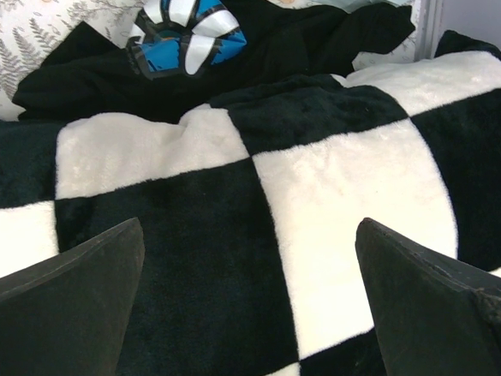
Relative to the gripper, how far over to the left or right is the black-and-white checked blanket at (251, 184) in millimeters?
1 millimetre right
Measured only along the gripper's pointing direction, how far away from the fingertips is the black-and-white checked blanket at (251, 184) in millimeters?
89 millimetres
